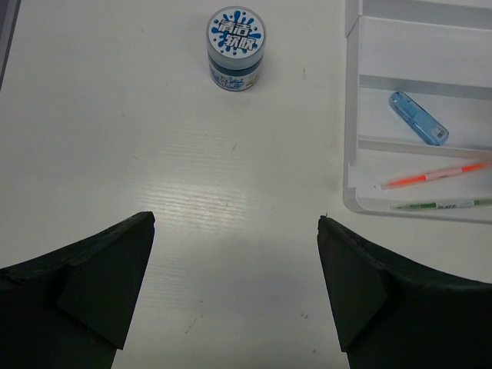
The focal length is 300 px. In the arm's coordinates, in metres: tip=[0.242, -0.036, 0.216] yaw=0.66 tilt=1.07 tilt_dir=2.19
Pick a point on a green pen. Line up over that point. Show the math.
Green pen: at (442, 204)
Spot straight below the gripper: (227, 233)
Error right in the image: about 0.260 m
Error up in the image: about 0.038 m
Image right, in the arm's axes = (cos(yaw), sin(yaw)) = (cos(0.66), sin(0.66)) = (0.790, 0.613)
Image up, in the arm's axes = (-sin(yaw), cos(yaw)) = (-0.613, 0.790)
Move = error right * image right + error up * image up = 0.260 * (0.790, 0.613) + 0.038 * (-0.613, 0.790) = (0.182, 0.189) m
Goal = tip + move = (0.242, -0.036) + (0.182, 0.189) = (0.424, 0.153) m
Distance to move = sqrt(0.182^2 + 0.189^2) = 0.262 m
Lined up before the move (within 0.02 m)? 0.262 >= 0.02, so no
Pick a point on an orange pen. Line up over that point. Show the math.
Orange pen: at (434, 175)
Spot straight below the gripper: (227, 233)
Error right in the image: about 0.250 m
Error up in the image: about 0.072 m
Image right, in the arm's axes = (cos(yaw), sin(yaw)) = (cos(0.66), sin(0.66)) = (0.790, 0.613)
Image up, in the arm's axes = (-sin(yaw), cos(yaw)) = (-0.613, 0.790)
Move = error right * image right + error up * image up = 0.250 * (0.790, 0.613) + 0.072 * (-0.613, 0.790) = (0.153, 0.210) m
Goal = tip + move = (0.242, -0.036) + (0.153, 0.210) = (0.395, 0.174) m
Distance to move = sqrt(0.153^2 + 0.210^2) = 0.260 m
Lined up before the move (within 0.02 m)? 0.260 >= 0.02, so no
